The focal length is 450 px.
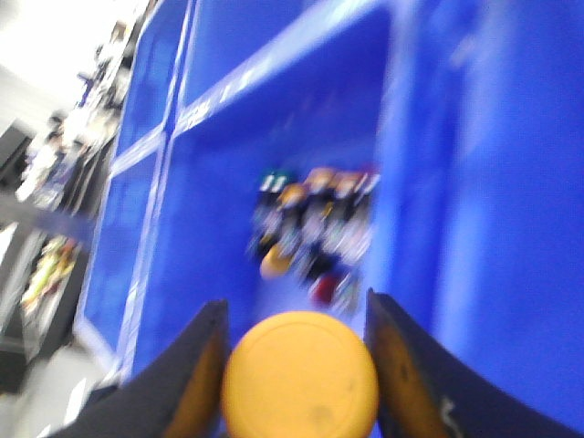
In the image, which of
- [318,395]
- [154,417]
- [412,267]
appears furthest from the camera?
[412,267]

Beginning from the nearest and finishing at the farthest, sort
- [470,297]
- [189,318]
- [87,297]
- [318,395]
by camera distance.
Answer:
[318,395], [470,297], [189,318], [87,297]

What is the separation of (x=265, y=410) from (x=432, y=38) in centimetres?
20.2

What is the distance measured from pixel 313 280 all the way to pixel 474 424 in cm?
40.8

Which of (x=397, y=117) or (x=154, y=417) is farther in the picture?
(x=397, y=117)

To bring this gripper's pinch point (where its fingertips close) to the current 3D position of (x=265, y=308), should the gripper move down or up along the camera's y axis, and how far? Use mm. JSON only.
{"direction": "down", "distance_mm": 95}

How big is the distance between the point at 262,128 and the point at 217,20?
0.765 feet

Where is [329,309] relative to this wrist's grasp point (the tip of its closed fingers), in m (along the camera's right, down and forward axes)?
(0.034, 0.069, 0.330)

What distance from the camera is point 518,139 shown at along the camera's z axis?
177mm

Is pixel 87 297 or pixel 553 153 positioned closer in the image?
pixel 553 153

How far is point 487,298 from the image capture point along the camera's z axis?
170mm

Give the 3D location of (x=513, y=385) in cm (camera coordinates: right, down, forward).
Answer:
(8.1, 6.6, 16.8)

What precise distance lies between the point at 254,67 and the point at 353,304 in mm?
229

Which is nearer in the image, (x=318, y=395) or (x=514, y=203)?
(x=318, y=395)

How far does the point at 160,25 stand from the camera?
0.888 m

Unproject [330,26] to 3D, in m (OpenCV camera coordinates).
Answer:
(0.022, -0.115, 0.282)

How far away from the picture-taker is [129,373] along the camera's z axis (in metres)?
0.524

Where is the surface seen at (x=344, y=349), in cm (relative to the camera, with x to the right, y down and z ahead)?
(1.1, 3.1, 10.1)

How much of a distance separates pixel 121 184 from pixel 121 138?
0.106 metres

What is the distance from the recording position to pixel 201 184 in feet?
1.907

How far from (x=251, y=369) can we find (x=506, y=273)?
114 millimetres

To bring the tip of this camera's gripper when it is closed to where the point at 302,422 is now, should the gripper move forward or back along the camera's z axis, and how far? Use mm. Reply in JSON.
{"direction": "back", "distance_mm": 26}

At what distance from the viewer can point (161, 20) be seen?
2.855 feet

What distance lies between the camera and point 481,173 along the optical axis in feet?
0.592

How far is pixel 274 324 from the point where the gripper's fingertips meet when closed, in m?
0.014

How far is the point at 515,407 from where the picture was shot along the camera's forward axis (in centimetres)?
6.8

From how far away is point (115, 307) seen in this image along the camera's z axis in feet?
2.872
